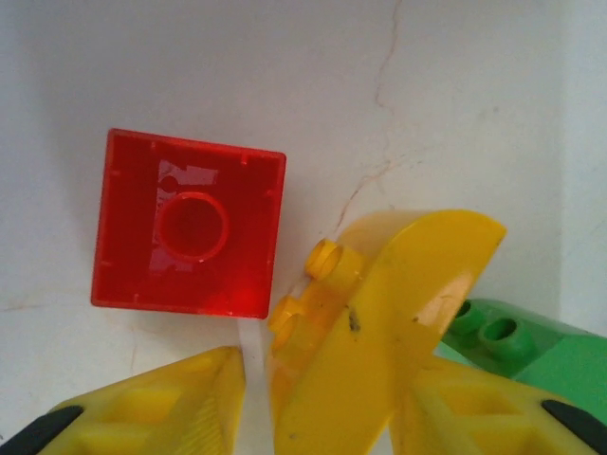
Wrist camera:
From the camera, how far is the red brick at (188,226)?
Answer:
About 68 mm
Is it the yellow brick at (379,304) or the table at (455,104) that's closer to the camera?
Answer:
The yellow brick
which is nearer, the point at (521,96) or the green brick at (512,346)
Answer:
The green brick at (512,346)
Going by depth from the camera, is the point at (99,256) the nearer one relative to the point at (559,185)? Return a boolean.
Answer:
True
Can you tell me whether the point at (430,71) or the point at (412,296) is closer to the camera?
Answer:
The point at (412,296)
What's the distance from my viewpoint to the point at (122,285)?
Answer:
About 67 mm
